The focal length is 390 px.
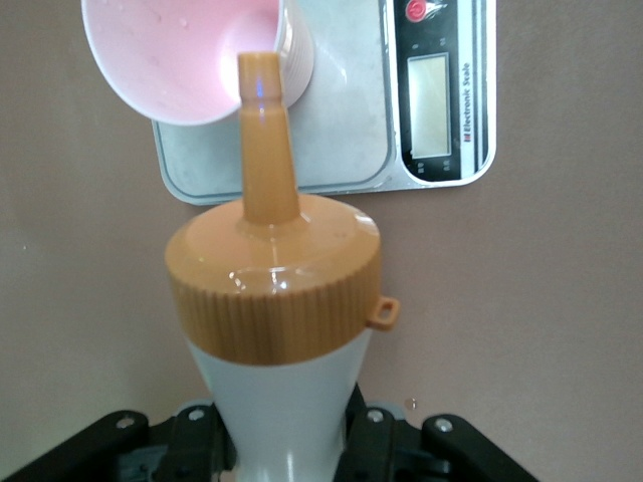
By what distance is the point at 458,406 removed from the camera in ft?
0.913

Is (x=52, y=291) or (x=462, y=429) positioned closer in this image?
(x=462, y=429)

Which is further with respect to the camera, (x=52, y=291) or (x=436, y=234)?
(x=52, y=291)

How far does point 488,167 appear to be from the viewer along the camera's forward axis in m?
0.218

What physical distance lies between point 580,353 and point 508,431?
2.97 inches

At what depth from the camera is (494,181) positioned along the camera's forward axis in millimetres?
236

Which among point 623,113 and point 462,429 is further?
point 623,113

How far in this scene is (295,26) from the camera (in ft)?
0.527

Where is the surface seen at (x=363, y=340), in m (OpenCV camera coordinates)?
(0.009, 0.023, 0.093)

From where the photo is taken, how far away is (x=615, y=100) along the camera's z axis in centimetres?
21.2

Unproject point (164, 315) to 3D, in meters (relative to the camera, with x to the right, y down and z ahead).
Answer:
(-0.130, 0.060, 0.315)

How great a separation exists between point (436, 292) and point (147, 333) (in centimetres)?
23.6

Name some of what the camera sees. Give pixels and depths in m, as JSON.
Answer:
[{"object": "sauce", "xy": [273, 301], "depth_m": 0.072}]

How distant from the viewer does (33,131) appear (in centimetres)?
29.8

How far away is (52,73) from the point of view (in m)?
0.282

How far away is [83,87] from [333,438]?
297mm

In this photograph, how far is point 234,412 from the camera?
0.099m

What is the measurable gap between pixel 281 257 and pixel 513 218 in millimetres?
205
